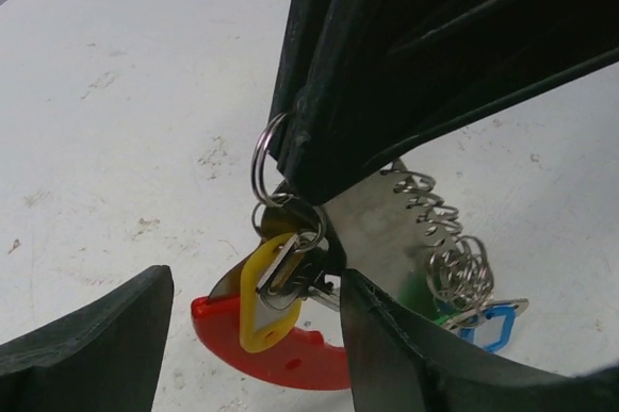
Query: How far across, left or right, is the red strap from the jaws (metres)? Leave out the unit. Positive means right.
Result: +0.017
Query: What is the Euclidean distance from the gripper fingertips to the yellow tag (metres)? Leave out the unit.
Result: 0.021
